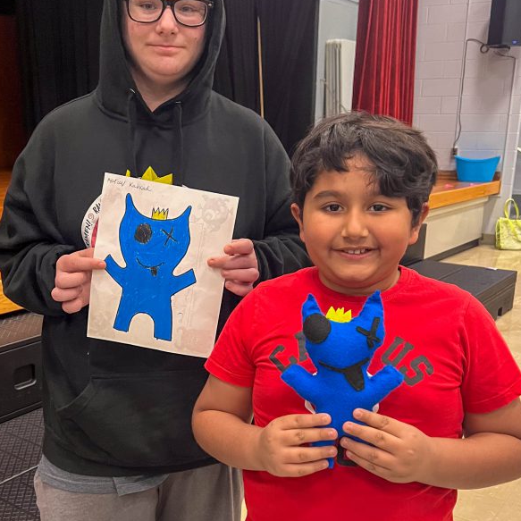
The blue felt monster plush located at (341,364) has a width of 0.14m.
Of the blue felt monster plush located at (341,364) and the black eyeglasses, the lower depth value goes to the blue felt monster plush.
End to end, the blue felt monster plush located at (341,364) spans about 0.22m.
Seen from the camera, the black hoodie lies at a depth of 1.54m.
